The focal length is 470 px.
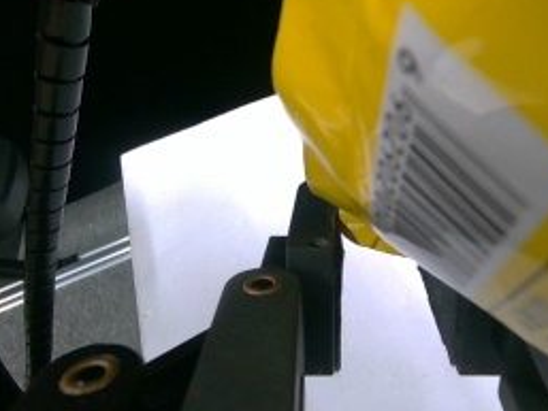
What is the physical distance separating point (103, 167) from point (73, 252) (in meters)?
0.271

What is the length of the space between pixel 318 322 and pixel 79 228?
4.570 feet

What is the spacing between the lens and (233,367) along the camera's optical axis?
0.201ft

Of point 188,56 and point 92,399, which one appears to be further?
point 188,56

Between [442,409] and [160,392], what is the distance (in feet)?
0.528

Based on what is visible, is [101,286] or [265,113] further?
[101,286]

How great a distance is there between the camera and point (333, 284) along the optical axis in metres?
0.085

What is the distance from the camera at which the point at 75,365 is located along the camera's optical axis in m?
0.066

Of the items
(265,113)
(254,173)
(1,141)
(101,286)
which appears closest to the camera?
(1,141)

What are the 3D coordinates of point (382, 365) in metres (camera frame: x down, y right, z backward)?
(0.074, 0.051, -0.211)

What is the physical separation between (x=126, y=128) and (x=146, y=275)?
0.864m

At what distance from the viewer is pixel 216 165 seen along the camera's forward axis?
0.338 metres

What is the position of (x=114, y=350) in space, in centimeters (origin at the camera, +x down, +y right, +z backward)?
(2.0, -2.1, -6.8)

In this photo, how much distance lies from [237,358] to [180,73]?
38.42 inches

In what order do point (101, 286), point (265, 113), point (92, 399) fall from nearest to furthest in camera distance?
1. point (92, 399)
2. point (265, 113)
3. point (101, 286)

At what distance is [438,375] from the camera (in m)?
0.200

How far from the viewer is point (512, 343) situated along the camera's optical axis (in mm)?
74

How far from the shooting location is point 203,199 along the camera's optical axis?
0.320 meters

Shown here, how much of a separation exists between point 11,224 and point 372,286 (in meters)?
0.176

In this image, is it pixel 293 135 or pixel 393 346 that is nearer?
pixel 393 346

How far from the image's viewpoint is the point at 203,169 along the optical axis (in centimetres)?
34.0

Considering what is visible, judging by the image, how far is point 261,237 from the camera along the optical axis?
284mm

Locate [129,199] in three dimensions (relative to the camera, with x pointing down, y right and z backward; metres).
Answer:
(-0.005, -0.099, -0.343)
